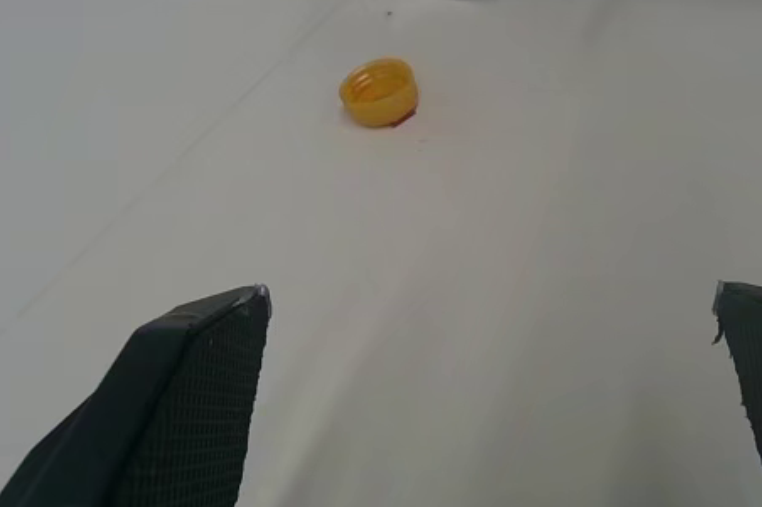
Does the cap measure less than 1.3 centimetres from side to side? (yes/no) no
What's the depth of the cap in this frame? 28.5 centimetres
